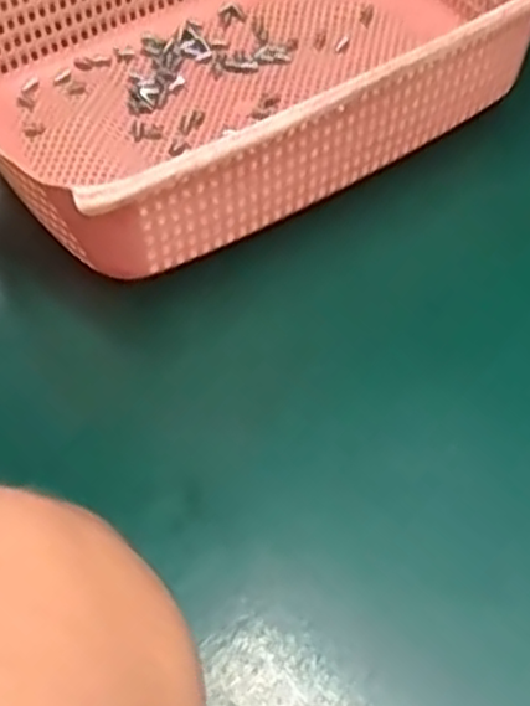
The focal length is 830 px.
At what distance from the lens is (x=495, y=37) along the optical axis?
377 mm

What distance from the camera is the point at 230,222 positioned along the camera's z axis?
0.365 metres

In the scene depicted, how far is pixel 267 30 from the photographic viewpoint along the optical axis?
1.599 feet

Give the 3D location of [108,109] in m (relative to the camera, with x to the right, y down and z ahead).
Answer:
(-0.081, -0.126, 0.453)

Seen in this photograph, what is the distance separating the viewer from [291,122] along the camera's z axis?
32.6 cm

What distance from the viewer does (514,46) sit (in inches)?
15.55

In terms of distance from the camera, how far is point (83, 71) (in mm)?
476

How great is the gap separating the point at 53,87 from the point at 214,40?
3.69 inches

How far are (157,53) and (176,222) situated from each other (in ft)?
0.567

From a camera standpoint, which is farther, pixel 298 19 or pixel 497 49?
pixel 298 19

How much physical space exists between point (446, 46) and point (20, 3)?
0.230 metres

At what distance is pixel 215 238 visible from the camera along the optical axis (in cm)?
36.9

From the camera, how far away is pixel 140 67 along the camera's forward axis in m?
0.472

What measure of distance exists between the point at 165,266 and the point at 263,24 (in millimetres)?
199

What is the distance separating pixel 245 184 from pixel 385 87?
7.1 cm

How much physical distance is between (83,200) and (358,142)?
0.132 m

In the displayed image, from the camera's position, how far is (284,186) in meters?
0.368

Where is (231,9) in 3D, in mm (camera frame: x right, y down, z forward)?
(-18, -195, 496)

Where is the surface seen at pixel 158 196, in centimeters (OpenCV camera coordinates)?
(-4.1, -6.0, 33.1)
